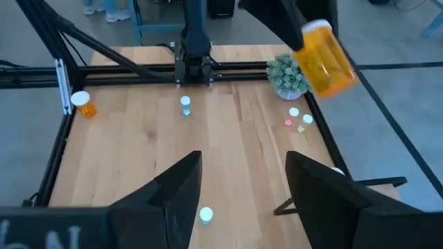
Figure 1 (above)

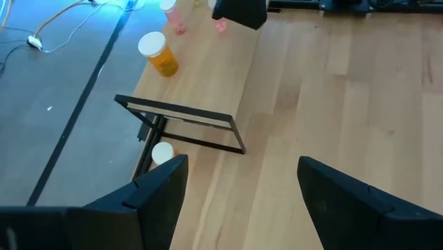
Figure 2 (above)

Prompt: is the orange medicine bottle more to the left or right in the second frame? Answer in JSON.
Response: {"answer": "left"}

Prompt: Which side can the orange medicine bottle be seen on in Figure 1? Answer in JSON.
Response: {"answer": "right"}

